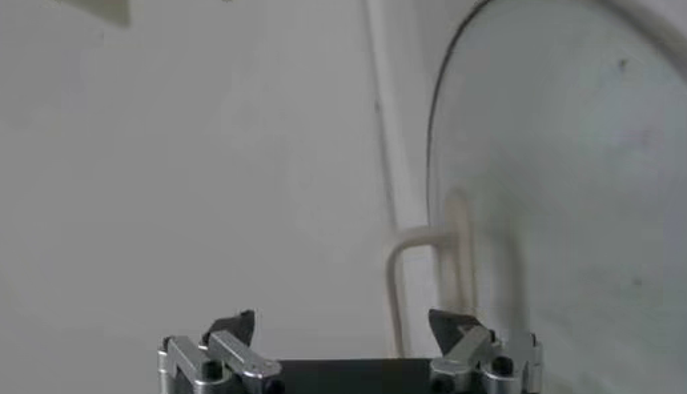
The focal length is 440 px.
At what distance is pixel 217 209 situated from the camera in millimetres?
544

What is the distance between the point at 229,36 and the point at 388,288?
37.0cm

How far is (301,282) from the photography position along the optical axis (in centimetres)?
56.2

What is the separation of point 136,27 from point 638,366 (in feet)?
1.854

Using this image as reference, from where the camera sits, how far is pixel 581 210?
196 millimetres

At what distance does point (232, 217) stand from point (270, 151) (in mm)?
97

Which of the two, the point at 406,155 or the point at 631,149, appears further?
the point at 406,155

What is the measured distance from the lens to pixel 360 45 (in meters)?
0.542

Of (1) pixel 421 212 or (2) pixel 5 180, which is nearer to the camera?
(1) pixel 421 212

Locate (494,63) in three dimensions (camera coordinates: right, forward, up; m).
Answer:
(0.081, 0.246, 0.072)

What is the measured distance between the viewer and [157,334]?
55.0 centimetres

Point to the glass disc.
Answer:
[583,206]

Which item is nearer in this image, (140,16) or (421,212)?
(421,212)

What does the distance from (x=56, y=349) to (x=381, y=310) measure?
1.407 feet

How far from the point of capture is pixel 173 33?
0.521 metres

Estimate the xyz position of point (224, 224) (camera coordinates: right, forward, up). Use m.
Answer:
(-0.151, 0.546, -0.035)

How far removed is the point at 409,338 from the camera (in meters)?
0.569

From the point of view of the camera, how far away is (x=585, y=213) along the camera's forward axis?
19.4 cm
